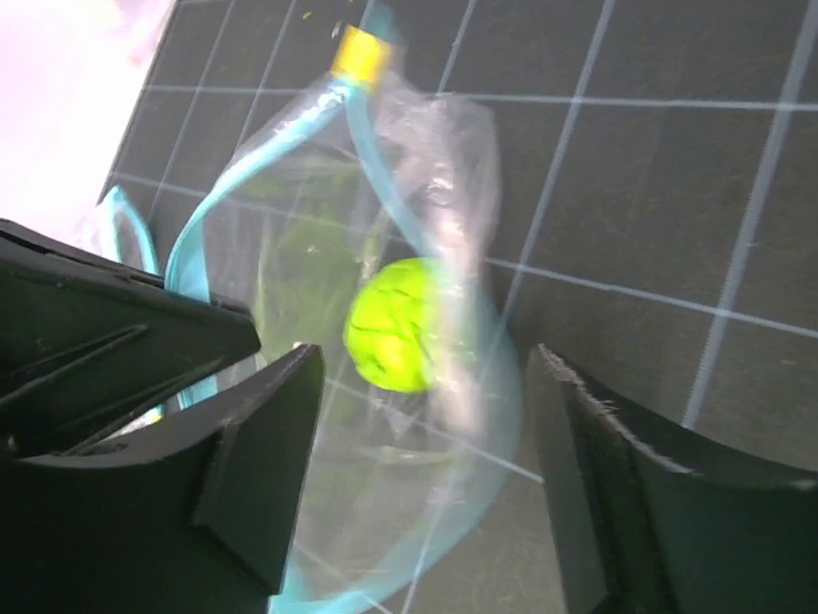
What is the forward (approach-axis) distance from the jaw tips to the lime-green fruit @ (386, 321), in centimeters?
7.9 cm

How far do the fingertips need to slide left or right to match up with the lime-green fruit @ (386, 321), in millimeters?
left 20 mm

